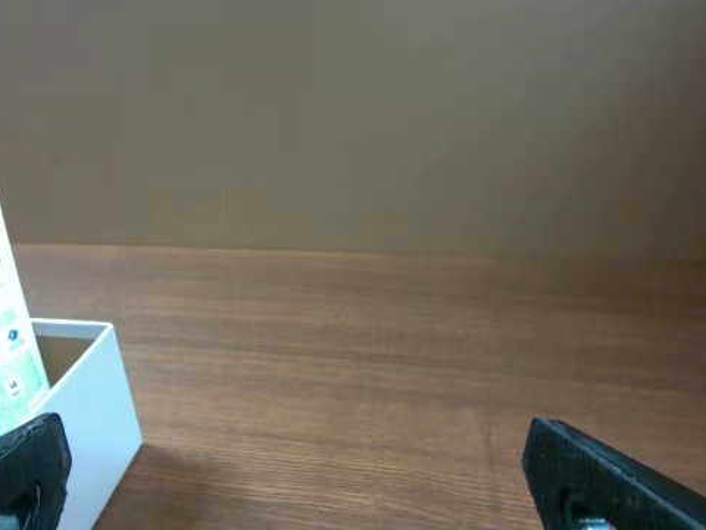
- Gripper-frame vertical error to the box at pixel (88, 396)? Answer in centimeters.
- down by 11.1 cm
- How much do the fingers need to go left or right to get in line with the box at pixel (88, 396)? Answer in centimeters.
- left by 12.7 cm
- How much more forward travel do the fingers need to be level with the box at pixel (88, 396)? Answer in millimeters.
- about 143 mm
